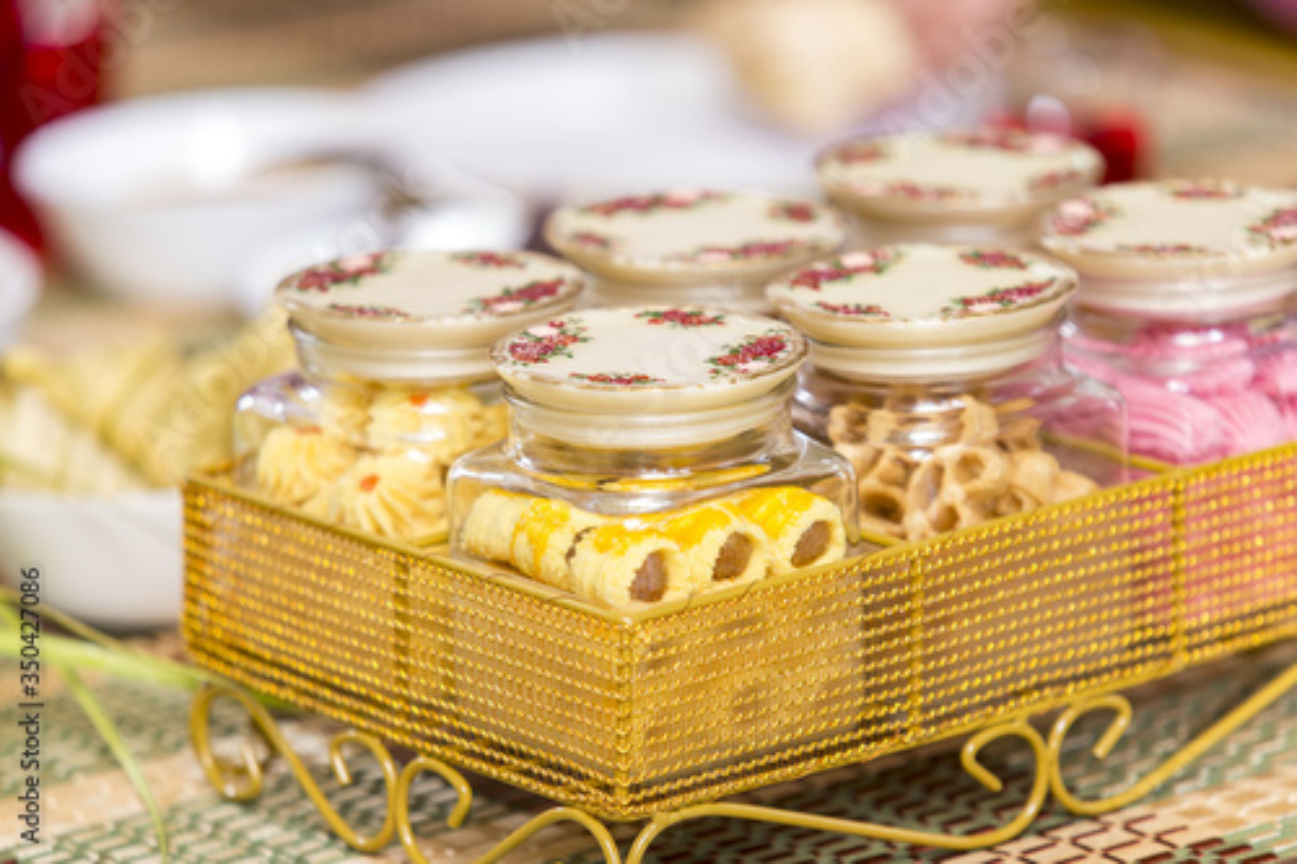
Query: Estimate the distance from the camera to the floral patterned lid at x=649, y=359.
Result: 78.9 centimeters
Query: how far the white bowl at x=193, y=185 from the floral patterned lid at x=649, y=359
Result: 57.5 centimeters
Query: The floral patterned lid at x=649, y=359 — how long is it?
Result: 7.3 centimeters
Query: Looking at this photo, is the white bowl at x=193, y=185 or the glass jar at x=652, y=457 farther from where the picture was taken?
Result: The white bowl
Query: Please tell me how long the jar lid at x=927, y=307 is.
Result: 6.9 centimeters
